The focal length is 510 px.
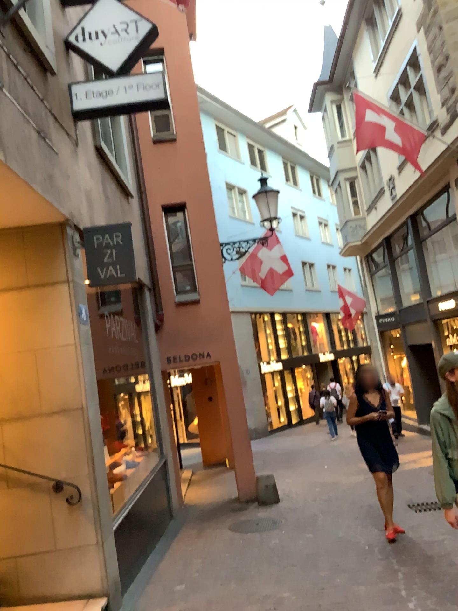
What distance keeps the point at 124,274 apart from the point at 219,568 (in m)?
2.78

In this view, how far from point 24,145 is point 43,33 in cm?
131

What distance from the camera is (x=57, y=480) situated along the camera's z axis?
3.87 m

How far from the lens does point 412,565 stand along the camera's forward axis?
4078mm

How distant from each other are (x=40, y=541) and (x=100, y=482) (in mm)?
593

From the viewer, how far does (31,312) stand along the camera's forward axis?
4023 mm

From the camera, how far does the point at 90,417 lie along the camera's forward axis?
395 cm

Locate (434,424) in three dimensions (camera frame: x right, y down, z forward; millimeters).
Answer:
(1229, 750, 3047)

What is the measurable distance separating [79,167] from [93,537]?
118 inches

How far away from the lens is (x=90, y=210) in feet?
14.6

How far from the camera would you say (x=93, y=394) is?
408 centimetres

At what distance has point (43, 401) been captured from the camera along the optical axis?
3.95 metres

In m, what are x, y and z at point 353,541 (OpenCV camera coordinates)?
(1.16, 2.26, 4.75)

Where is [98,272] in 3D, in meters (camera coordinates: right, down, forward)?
(-1.08, -0.22, 4.23)

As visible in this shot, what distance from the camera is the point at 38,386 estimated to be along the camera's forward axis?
156 inches

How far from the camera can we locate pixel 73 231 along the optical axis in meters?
4.18
